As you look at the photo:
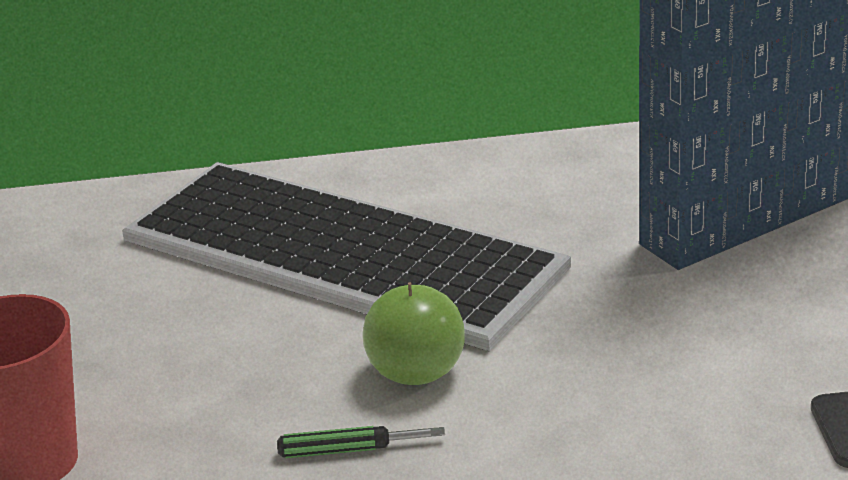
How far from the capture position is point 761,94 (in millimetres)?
1308

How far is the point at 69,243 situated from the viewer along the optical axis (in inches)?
56.69

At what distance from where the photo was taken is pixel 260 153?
11.033 ft

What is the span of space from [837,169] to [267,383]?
1.660 feet

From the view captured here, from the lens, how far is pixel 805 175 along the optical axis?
1377 millimetres

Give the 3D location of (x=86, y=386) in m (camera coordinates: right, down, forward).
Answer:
(-0.251, 0.109, 1.260)

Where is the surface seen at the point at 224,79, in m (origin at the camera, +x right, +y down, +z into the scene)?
(-0.431, -0.347, 3.663)

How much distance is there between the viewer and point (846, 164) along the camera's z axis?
4.589ft

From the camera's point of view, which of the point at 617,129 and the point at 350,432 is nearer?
the point at 350,432

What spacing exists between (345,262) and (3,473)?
33.2 cm

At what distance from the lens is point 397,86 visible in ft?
11.745

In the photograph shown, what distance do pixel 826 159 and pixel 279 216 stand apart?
0.454 m

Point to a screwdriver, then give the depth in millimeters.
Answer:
(346, 440), 1164 millimeters

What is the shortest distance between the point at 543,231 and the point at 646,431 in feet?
0.915

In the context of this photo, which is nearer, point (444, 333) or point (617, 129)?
point (444, 333)

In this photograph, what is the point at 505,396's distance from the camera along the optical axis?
121.7 cm

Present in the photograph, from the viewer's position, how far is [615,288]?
52.26 inches

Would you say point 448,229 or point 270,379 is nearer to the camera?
point 270,379
